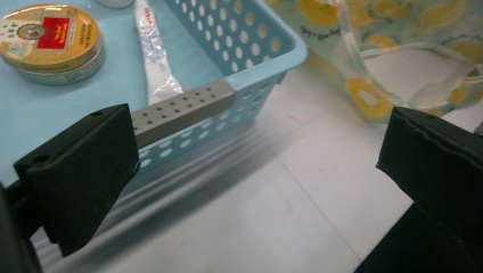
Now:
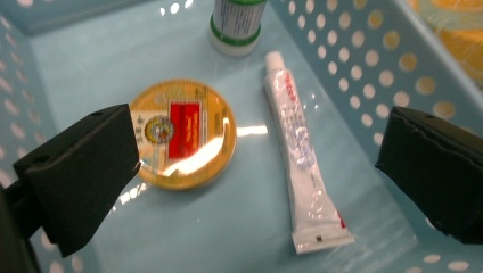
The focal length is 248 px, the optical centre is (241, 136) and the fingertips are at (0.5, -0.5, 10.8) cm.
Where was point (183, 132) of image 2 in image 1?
[53, 33]
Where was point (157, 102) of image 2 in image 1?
[32, 16]
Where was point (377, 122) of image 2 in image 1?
[216, 37]
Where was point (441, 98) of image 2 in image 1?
out of view
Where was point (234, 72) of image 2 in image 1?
[112, 16]
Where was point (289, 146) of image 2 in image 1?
[144, 48]
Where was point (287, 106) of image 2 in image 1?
[145, 26]
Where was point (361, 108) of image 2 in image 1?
[204, 30]
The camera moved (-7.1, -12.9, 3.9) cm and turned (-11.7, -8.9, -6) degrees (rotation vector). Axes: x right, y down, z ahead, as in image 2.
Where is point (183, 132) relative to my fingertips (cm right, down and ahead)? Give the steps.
Same point in image 1: (53, 33)
Lens distortion: small
Without the rotation = (53, 33) rotated by (11.7, 8.9, 6) degrees = (104, -37)
Parallax in y = -37 - 132 = -169 px
Pixels from centre = -37 - 136 = -173 px
Depth = (focal length * move down - pixels from centre * move ahead) / parallax = (248 * (-12.9) - (-173) * 3.9) / (-169) = (-3199.2 - (-674.7)) / (-169) = -2524.5 / (-169) = 14.9 cm
Right of the camera = (x - centre x) * depth / focal length = (183 - 241) * 14.9 / 248 = -3.5 cm
Down from the camera = (y - centre y) * depth / focal length = (132 - 136) * 14.9 / 248 = -0.2 cm
From the fingertips = (right, down, depth) - fingertips = (-3.5, -0.2, 14.9) - (0.5, -0.5, 10.8) = (-4.0, 0.3, 4.1) cm
Between the fingers? no
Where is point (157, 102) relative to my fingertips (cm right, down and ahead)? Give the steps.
Same point in image 1: (32, 16)
Lens distortion: small
Without the rotation = (32, 16) rotated by (11.7, 8.9, 6) degrees = (85, -56)
Parallax in y = -56 - 102 = -158 px
Pixels from centre = -56 - 136 = -192 px
Depth = (focal length * move down - pixels from centre * move ahead) / parallax = (248 * (-12.9) - (-192) * 3.9) / (-158) = (-3199.2 - (-748.8)) / (-158) = -2450.4 / (-158) = 15.5 cm
Right of the camera = (x - centre x) * depth / focal length = (157 - 241) * 15.5 / 248 = -5.2 cm
Down from the camera = (y - centre y) * depth / focal length = (102 - 136) * 15.5 / 248 = -2.1 cm
From the fingertips = (right, down, depth) - fingertips = (-5.2, -2.1, 15.5) - (0.5, -0.5, 10.8) = (-5.7, -1.6, 4.7) cm
Between the fingers? no
